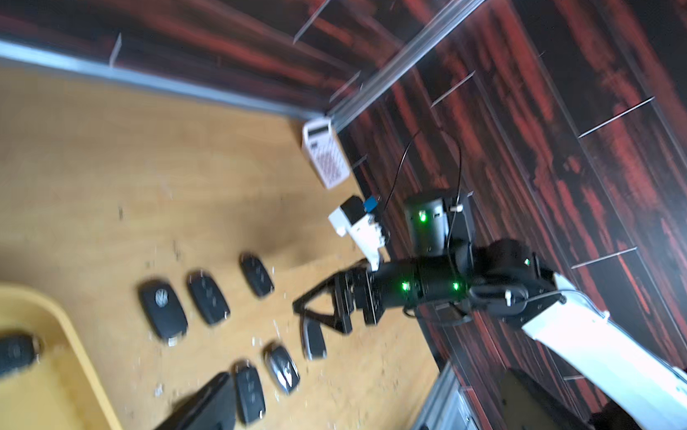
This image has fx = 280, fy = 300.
Q1. How much further from the camera does the spot at pixel (329, 80) appear to be than the spot at pixel (370, 399) in centimeters? Number only.
A1. 16.4

Q2. Compare the depth of the spot at pixel (443, 101) and the spot at pixel (181, 221); which is closer to the camera?
A2. spot at pixel (181, 221)

Q3. Length of the straight line joining the spot at pixel (443, 101) and the spot at pixel (329, 80) in centimeters? Number only.
A3. 27.8

Q4. What's the depth of the spot at pixel (340, 303) in this frame in centimeters? Number only.
A4. 31.1

Q5. checking depth order, the spot at pixel (680, 204) or the spot at pixel (371, 88) nearer the camera?
A5. spot at pixel (680, 204)

